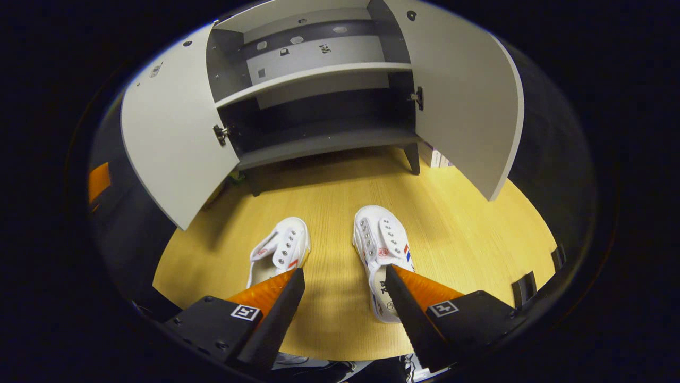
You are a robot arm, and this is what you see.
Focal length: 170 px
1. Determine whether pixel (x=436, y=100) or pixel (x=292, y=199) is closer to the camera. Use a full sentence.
Measured from the camera, the closer of pixel (x=436, y=100) and pixel (x=292, y=199) is pixel (x=436, y=100).
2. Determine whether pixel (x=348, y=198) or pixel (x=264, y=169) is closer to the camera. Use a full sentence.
Measured from the camera, the closer of pixel (x=348, y=198) and pixel (x=264, y=169) is pixel (x=348, y=198).
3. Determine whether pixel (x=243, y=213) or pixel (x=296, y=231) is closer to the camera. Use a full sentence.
Measured from the camera, the closer of pixel (x=243, y=213) and pixel (x=296, y=231) is pixel (x=296, y=231).
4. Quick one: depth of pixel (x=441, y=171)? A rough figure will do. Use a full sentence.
Pixel (x=441, y=171) lies at roughly 43cm from the camera.
